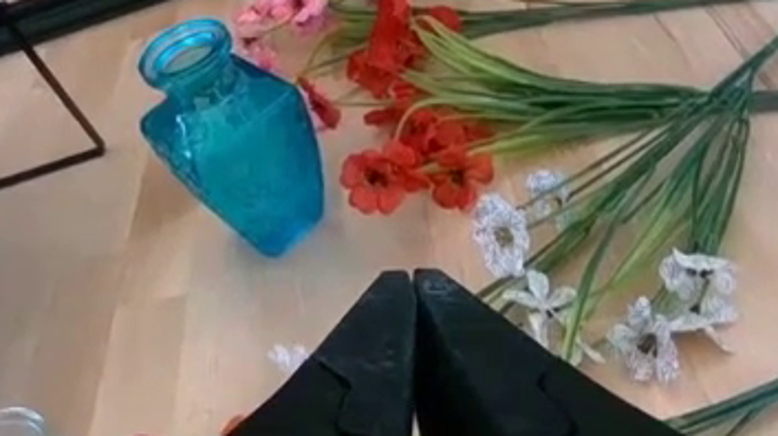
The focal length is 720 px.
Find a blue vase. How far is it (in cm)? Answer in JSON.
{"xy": [230, 135], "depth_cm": 34.6}
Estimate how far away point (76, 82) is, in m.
0.63
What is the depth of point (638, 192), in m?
0.35
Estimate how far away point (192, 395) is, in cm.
35.8
